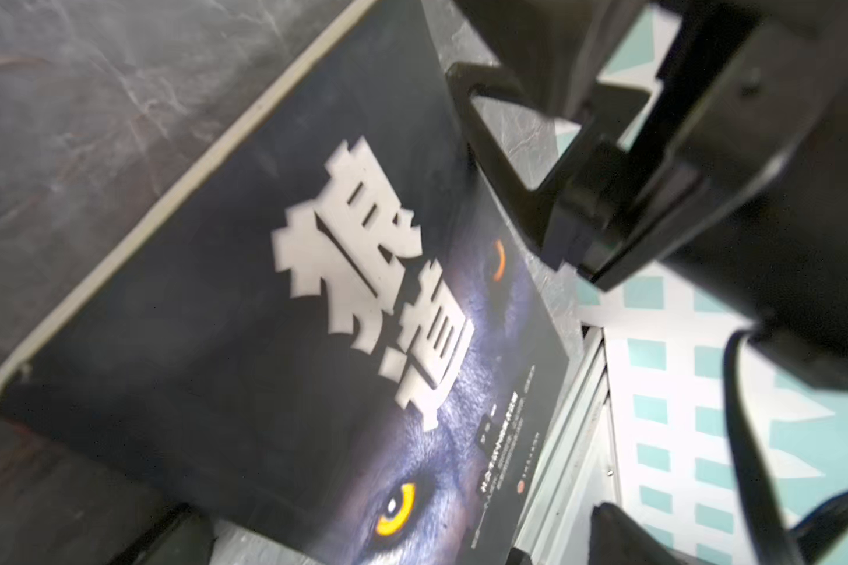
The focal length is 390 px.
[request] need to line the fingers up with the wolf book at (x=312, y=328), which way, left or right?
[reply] Left
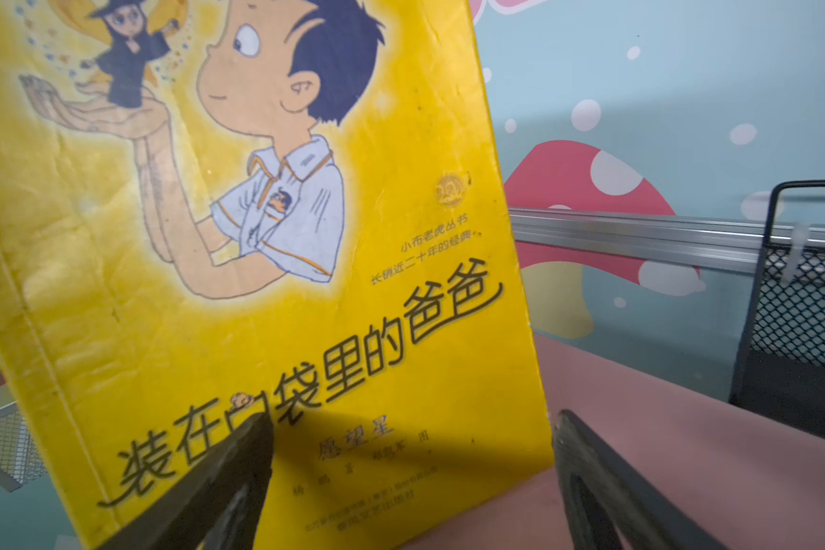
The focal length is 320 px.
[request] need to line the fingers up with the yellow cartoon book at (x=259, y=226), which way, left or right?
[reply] Left
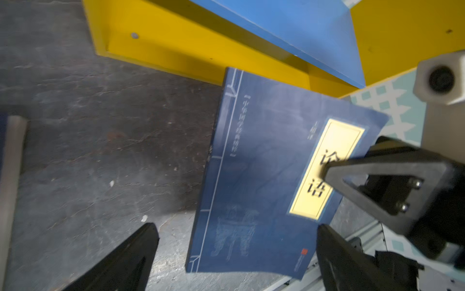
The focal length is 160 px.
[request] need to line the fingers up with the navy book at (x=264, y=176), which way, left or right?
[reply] Right
